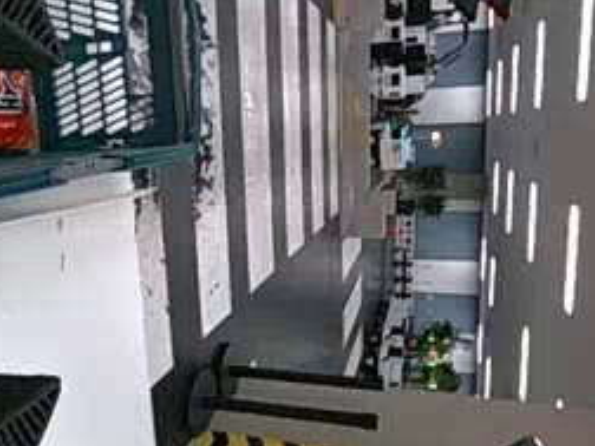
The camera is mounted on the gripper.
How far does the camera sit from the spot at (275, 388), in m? 3.27 m.
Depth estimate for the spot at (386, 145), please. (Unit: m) 9.06 m.
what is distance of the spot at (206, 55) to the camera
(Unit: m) 2.59 m.
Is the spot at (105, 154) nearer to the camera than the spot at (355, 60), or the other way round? The spot at (105, 154).
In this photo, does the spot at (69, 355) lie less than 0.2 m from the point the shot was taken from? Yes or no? No.
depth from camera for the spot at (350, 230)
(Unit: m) 6.79 m.
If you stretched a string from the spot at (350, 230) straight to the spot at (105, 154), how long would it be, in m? 6.50 m.
